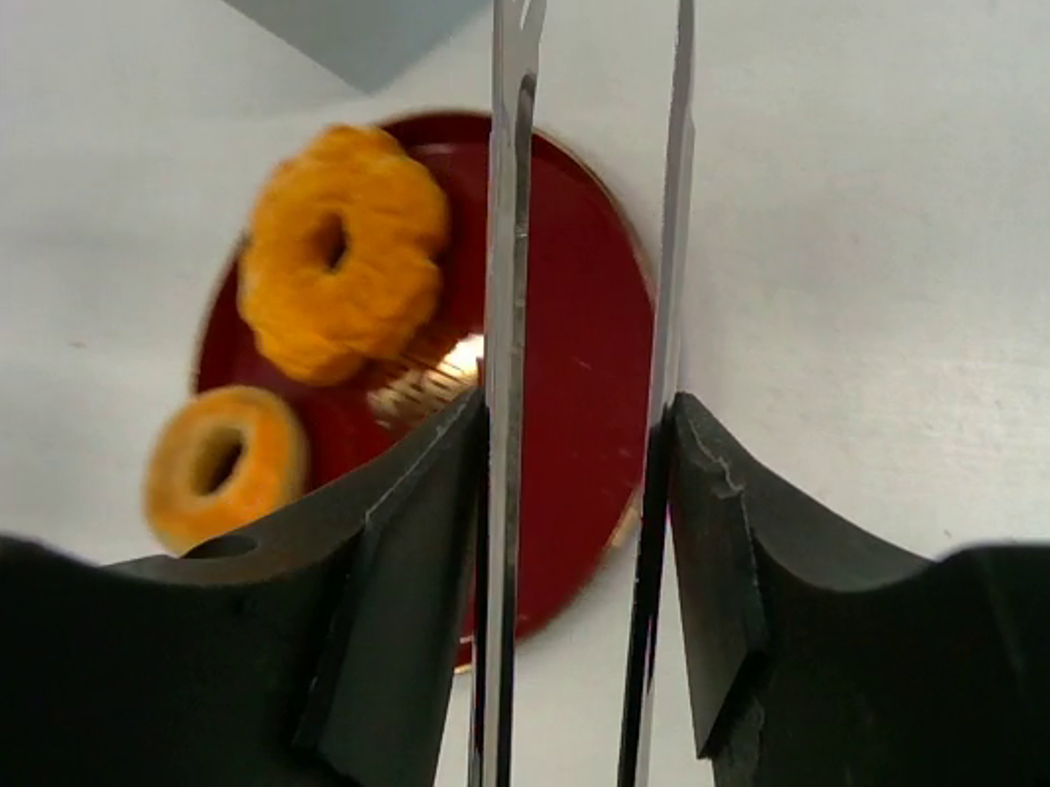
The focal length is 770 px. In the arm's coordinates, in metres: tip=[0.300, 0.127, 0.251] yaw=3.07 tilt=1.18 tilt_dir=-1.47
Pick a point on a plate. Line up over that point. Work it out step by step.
Plate: at (590, 296)
Where the gripper would land: (788, 481)
Gap right in the image ≈ -0.095 m
Gap up in the image ≈ 0.095 m
Image right, in the arm's axes = (cos(yaw), sin(yaw)) = (cos(3.07), sin(3.07)) = (-0.997, 0.072)
Image up, in the arm's axes = (-sin(yaw), cos(yaw)) = (-0.072, -0.997)
Move = gap right * image right + gap up * image up = -0.095 * (-0.997, 0.072) + 0.095 * (-0.072, -0.997) = (0.088, -0.102) m
Goal = tip + move = (0.300, 0.127) + (0.088, -0.102) = (0.388, 0.025) m
Length of the move = sqrt(0.088^2 + (-0.102)^2) = 0.135 m
Lined up before moving (within 0.02 m)? 0.135 >= 0.02, so no
